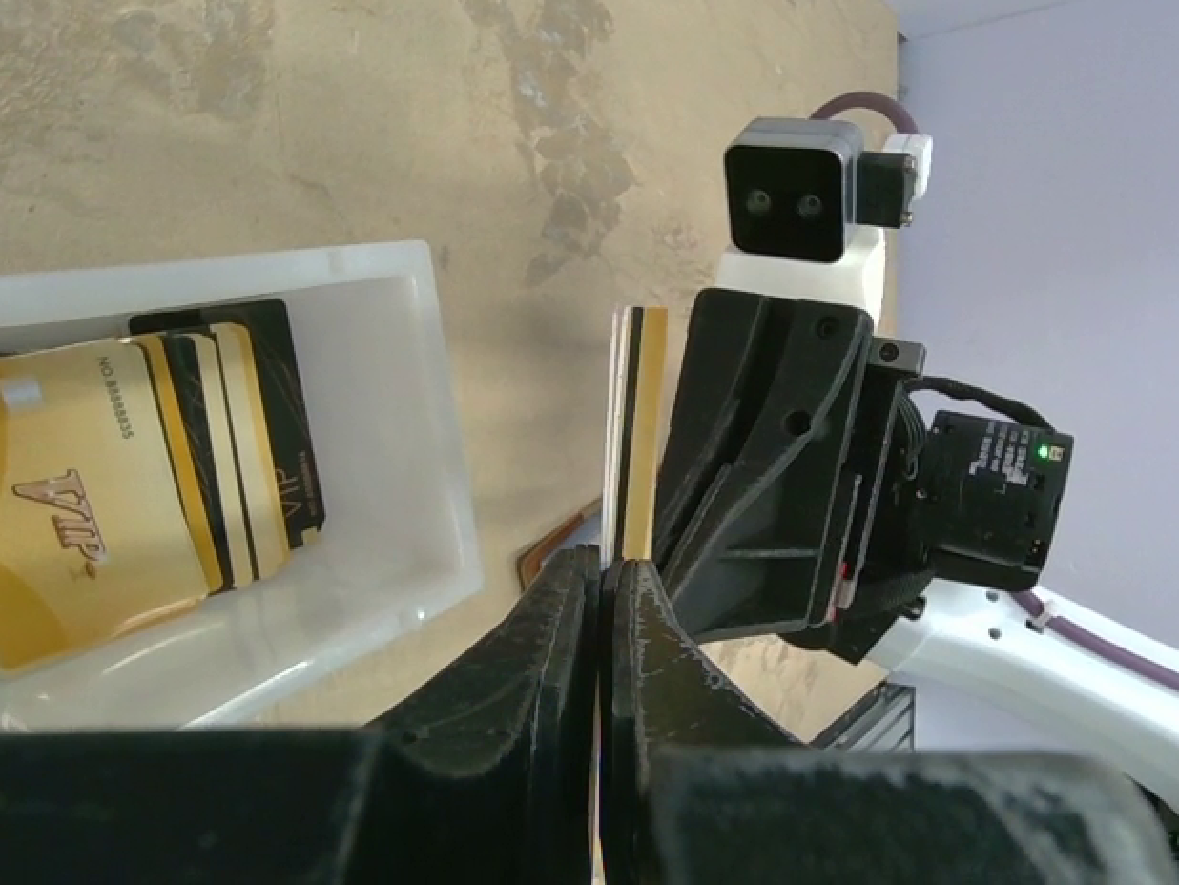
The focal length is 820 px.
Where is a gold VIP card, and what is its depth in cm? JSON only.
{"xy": [33, 428], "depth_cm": 22.8}
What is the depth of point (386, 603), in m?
0.27
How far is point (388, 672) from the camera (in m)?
0.35
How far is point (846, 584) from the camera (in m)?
0.26
